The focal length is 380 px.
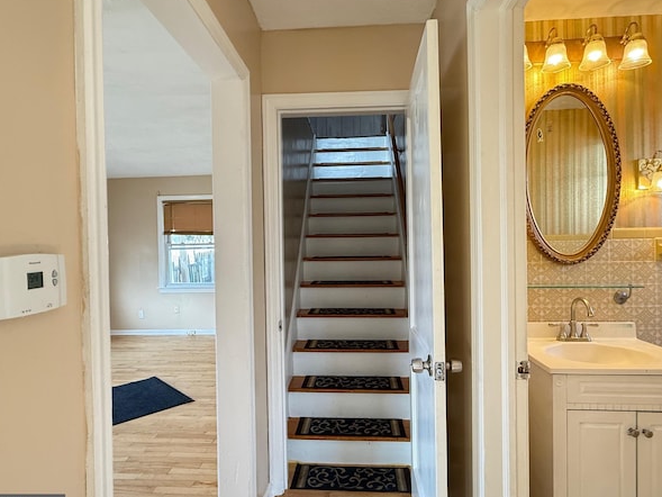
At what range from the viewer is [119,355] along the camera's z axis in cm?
485

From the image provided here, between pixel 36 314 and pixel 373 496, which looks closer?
pixel 36 314

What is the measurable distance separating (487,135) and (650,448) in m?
1.30

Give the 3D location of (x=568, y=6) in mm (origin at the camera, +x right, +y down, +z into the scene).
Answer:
(1075, -1096, 1738)

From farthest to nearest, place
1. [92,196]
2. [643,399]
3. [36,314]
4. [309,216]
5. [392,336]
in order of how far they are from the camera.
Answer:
[309,216] → [392,336] → [643,399] → [92,196] → [36,314]

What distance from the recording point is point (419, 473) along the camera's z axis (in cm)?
173

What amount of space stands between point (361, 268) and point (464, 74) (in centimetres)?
218

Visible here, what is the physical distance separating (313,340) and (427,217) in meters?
1.78

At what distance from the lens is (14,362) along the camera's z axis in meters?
0.58

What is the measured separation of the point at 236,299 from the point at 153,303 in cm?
470

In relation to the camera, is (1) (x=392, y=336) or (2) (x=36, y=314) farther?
(1) (x=392, y=336)

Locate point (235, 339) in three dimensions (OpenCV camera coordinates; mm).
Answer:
(-416, 396, 1682)

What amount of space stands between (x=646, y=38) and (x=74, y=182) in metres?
2.37

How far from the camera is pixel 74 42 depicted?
0.72m

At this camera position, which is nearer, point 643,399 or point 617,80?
point 643,399

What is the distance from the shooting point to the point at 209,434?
9.20ft

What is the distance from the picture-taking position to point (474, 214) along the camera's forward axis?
4.01 ft

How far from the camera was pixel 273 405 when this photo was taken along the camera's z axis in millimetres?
2032

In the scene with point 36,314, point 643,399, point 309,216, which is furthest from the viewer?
point 309,216

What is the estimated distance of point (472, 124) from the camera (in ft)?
4.02

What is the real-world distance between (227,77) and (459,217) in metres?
1.13

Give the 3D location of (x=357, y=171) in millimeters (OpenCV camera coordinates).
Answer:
(319, -899, 4511)

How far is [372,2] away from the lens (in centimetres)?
181
